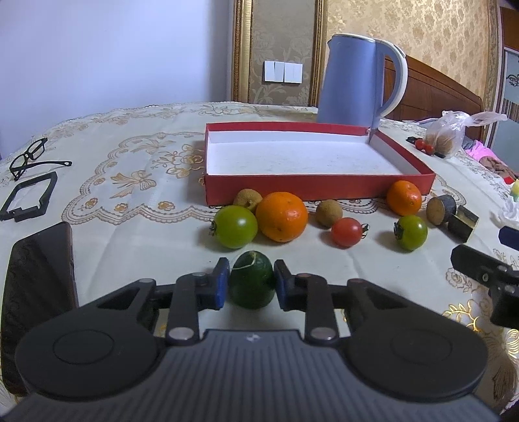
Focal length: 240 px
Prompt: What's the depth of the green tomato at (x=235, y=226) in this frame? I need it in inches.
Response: Around 7.2 in.

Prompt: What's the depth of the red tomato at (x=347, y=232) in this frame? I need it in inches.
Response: Around 7.6 in.

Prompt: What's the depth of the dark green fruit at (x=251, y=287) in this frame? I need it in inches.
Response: Around 5.2 in.

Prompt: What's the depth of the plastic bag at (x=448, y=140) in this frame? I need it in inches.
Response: Around 16.4 in.

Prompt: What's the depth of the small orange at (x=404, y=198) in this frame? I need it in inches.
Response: Around 9.0 in.

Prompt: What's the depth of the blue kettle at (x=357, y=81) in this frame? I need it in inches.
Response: Around 16.4 in.

